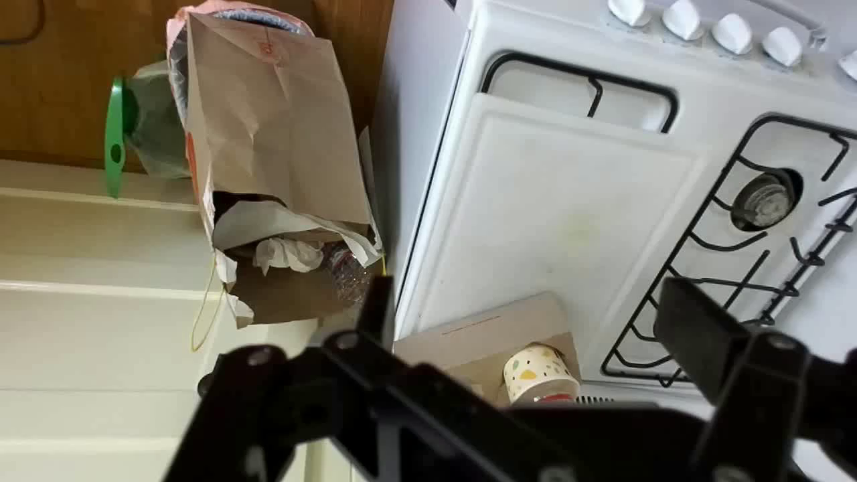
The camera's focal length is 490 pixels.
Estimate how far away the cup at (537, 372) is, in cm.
56.3
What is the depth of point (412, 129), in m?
0.639
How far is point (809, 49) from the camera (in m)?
0.552
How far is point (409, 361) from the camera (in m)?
0.609
